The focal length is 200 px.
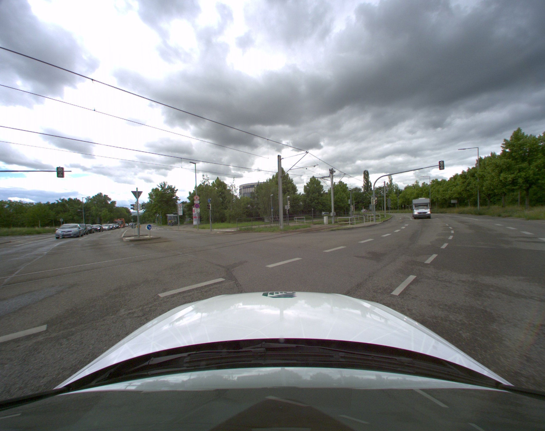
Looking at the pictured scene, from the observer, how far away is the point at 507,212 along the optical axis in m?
24.4

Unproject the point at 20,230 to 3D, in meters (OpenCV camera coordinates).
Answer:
(-46.35, 2.88, 36.97)

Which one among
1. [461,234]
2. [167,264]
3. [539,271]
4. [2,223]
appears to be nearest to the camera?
[539,271]

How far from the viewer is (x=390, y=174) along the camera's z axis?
25008mm

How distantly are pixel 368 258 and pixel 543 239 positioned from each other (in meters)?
8.53

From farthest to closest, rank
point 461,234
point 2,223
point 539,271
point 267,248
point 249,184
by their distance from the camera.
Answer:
point 249,184 > point 2,223 > point 461,234 > point 267,248 > point 539,271

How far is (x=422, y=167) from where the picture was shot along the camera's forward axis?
911 inches

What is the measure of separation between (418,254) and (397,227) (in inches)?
468

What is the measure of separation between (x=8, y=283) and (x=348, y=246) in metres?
11.0

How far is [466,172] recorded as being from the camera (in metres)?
39.5

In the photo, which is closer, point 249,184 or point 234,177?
point 234,177

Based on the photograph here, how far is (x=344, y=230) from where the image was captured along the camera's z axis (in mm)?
16781

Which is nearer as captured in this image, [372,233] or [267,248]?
[267,248]

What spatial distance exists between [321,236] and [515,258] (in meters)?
8.43

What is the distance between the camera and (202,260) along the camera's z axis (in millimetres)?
7471

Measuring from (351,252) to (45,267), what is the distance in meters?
11.2

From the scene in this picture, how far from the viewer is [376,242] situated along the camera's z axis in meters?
10.1

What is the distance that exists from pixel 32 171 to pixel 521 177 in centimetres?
4882

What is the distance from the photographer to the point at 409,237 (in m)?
11.4

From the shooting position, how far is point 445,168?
22151 mm

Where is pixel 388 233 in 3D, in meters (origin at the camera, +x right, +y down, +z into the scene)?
(7.59, 1.25, 13.74)

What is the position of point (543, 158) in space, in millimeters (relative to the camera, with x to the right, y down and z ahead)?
(29409, -6050, 22430)

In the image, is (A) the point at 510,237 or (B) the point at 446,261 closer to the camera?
(B) the point at 446,261
